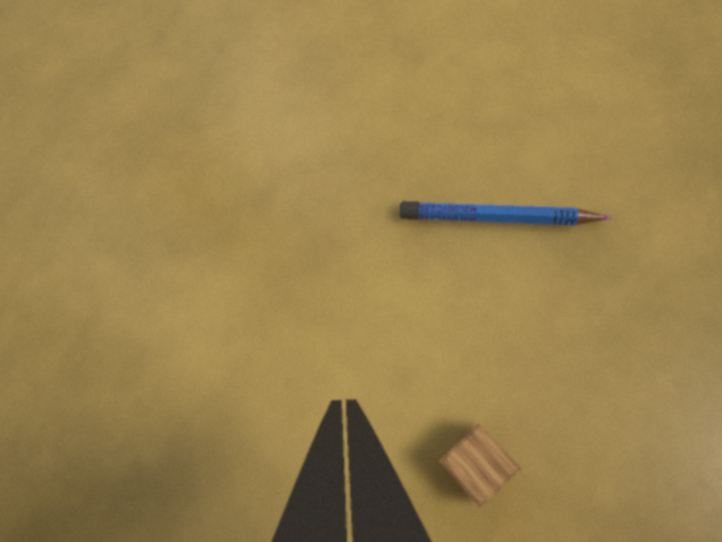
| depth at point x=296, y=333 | 0.273 m |
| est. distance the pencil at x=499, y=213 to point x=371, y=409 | 0.129 m |
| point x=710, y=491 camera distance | 0.215 m |
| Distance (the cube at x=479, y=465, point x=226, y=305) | 0.169 m |
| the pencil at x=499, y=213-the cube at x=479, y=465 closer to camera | the cube |
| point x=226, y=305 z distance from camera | 0.287 m |
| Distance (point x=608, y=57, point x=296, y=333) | 0.258 m |
